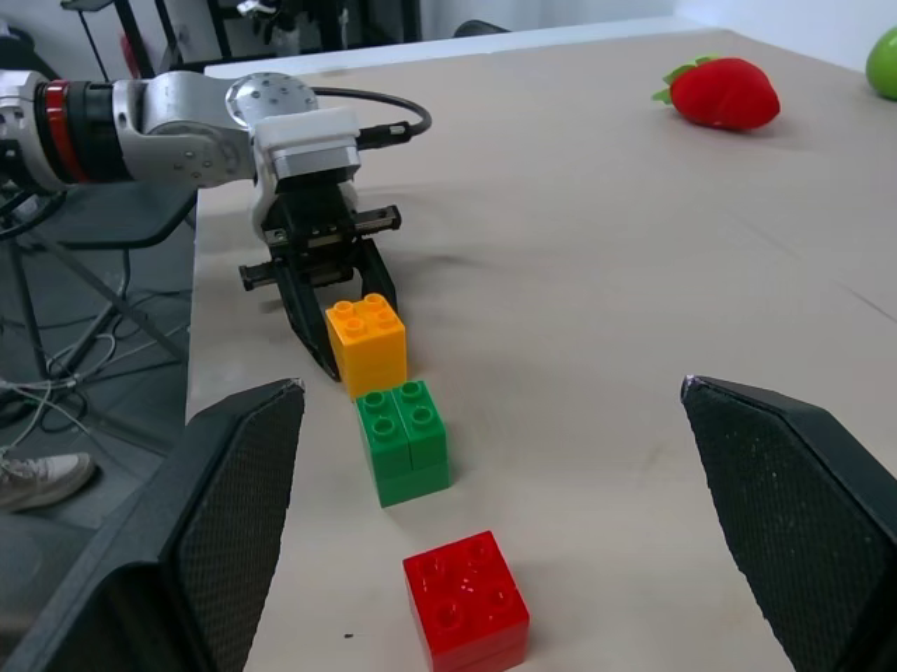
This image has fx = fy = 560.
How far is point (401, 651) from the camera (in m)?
0.180
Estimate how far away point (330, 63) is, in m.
0.743
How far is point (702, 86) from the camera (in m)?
0.498
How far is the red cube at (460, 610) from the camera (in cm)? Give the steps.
Real span ~ 3.0 cm
Edge pixels: (418, 624), (518, 593)
Span in pixels = sqrt((518 - 418)**2 + (624 - 593)**2) = 105 px
Distance from the camera = focal length * real span / span in pixels = 560 * 3.0 / 105 = 16.0 cm
